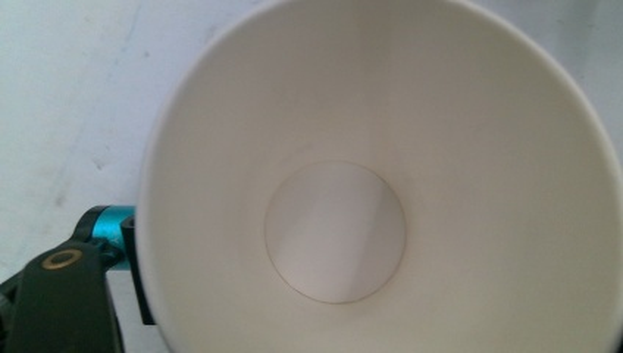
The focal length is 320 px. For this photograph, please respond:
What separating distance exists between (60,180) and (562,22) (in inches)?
9.13

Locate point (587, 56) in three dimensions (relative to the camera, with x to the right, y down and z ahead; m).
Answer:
(0.126, -0.055, 0.145)

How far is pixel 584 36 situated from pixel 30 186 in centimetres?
25.0

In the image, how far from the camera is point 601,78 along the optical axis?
0.14 metres

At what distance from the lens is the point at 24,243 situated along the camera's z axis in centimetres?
12.2

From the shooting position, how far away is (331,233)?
0.337 feet

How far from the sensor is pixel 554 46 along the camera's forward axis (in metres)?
0.15

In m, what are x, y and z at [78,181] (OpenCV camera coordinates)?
(-0.094, 0.002, 0.128)

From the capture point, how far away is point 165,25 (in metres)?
0.14

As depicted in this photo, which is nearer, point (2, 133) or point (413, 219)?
point (413, 219)

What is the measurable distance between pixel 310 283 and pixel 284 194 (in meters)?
0.03

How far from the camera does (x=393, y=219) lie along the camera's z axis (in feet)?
0.34

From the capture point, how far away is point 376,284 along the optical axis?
0.10 m

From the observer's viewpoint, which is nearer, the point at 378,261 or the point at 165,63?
the point at 378,261

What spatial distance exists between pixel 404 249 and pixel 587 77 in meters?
0.12

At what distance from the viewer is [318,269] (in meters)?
0.10

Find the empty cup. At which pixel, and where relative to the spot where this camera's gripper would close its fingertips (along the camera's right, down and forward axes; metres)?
(334, 236), offset (-0.002, 0.012, -0.011)
